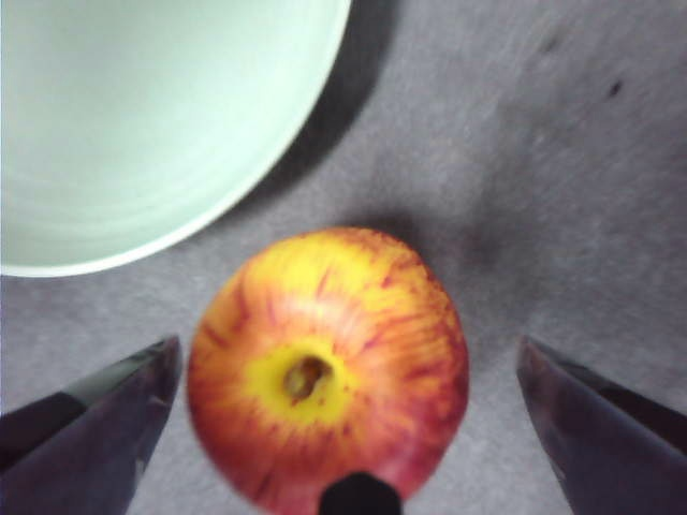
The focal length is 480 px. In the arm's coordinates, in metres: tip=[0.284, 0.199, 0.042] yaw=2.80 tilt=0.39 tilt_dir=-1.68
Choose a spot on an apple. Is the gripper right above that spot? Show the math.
Apple: at (327, 365)
Spot straight below the gripper: (351, 349)
Error right in the image ≈ -0.004 m
Error up in the image ≈ 0.001 m
Image right, in the arm's axes = (cos(yaw), sin(yaw)) = (cos(2.80), sin(2.80)) = (-0.942, 0.335)
Image up, in the arm's axes = (-sin(yaw), cos(yaw)) = (-0.335, -0.942)
Move = error right × image right + error up × image up = -0.004 × (-0.942, 0.335) + 0.001 × (-0.335, -0.942) = (0.003, -0.002) m
Target = tip + move = (0.284, 0.199) + (0.003, -0.002) = (0.287, 0.197) m
Distance to move = √(0.003² + (-0.002)²) = 0.004 m
Lined up (within 0.02 m)? 0.004 < 0.02, so yes
